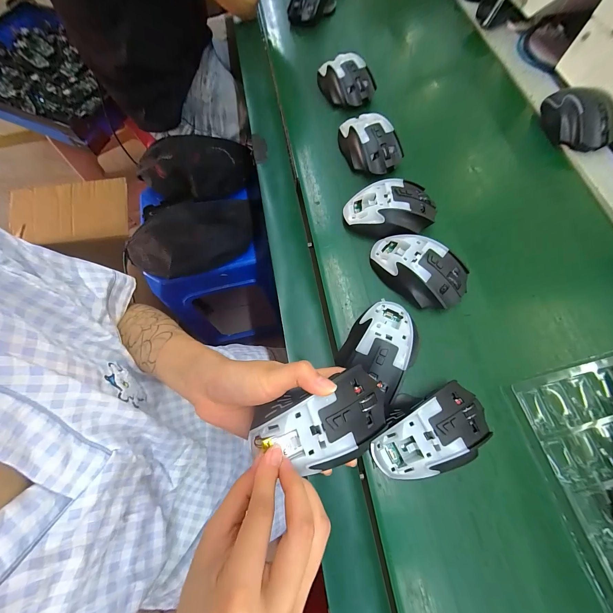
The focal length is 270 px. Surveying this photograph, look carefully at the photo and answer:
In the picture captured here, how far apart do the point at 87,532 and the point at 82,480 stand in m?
0.04

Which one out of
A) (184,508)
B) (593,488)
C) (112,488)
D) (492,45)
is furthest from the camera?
(492,45)

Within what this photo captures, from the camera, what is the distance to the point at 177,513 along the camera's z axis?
326 millimetres

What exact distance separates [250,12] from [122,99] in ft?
1.21

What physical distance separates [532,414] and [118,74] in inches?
38.44

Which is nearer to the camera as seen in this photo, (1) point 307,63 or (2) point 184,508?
(2) point 184,508

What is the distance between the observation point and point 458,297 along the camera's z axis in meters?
0.31

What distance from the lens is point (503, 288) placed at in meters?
0.68

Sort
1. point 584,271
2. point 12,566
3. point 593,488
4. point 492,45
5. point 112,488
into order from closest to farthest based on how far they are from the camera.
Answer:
point 12,566
point 112,488
point 593,488
point 492,45
point 584,271

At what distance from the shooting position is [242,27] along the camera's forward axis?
56.3 cm

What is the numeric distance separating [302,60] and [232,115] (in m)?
0.21

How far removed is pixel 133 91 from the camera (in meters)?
0.64

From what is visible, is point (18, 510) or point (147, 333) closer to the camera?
point (18, 510)

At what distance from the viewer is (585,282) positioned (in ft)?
1.92

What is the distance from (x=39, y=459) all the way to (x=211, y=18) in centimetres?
125.5

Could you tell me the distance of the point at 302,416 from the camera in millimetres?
201

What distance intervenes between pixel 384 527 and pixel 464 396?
5.77 inches

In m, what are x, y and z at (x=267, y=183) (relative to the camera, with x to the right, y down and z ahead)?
(-0.057, -0.178, 0.389)

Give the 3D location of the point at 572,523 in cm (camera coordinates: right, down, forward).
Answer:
(24.8, 20.2, 25.0)

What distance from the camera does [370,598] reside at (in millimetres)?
227

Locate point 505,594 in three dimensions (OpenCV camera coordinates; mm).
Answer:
(173, 251, 234)

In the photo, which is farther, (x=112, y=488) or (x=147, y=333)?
(x=147, y=333)

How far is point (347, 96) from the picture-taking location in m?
0.45
